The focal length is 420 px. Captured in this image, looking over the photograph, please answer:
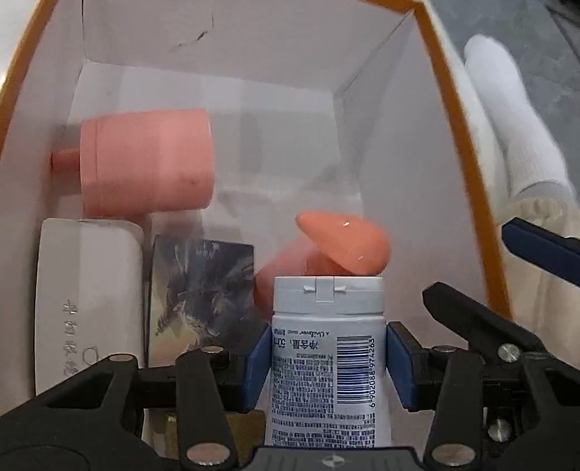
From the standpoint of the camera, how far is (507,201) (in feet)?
1.124

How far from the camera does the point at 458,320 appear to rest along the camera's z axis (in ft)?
0.454

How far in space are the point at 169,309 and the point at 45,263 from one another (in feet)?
0.222

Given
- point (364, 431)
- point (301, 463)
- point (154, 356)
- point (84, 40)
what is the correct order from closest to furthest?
point (301, 463)
point (364, 431)
point (154, 356)
point (84, 40)

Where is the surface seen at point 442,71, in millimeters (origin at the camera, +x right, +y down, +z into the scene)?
(83, -91, 206)

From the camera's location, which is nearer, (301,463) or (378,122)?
(301,463)

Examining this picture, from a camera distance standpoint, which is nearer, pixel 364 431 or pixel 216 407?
pixel 216 407

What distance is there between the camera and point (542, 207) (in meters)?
0.301

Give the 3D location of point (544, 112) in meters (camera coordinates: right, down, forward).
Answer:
(0.860, -0.422, 1.184)

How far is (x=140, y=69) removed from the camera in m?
0.269

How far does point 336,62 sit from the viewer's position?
279 mm

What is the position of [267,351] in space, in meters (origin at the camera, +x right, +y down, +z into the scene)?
(-0.007, 0.036, 0.128)

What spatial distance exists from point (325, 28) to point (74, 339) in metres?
0.233

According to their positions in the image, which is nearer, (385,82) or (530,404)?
(530,404)

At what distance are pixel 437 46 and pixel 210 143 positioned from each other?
13.8cm

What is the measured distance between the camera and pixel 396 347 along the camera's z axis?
0.386ft

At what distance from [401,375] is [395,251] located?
15.0cm

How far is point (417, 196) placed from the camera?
22.9 cm

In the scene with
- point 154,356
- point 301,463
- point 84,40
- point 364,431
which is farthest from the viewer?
point 84,40

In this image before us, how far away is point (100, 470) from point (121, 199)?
166 millimetres

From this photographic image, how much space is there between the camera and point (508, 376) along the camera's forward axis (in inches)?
3.17

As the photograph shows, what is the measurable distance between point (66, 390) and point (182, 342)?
0.124 meters

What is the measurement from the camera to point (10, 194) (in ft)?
0.460
